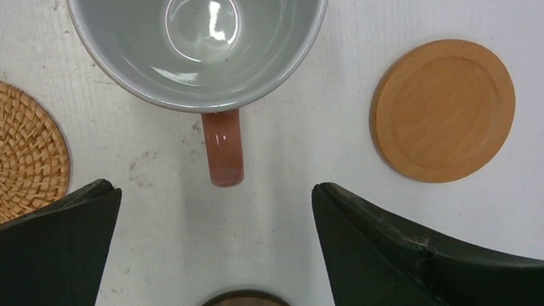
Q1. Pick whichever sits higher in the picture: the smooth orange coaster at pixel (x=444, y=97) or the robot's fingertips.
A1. The smooth orange coaster at pixel (x=444, y=97)

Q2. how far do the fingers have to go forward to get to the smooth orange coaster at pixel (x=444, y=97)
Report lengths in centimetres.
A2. Approximately 8.0 centimetres

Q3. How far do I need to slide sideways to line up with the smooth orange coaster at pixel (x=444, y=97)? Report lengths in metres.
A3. Right 0.141 metres

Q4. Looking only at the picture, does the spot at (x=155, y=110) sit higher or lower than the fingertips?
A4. Higher

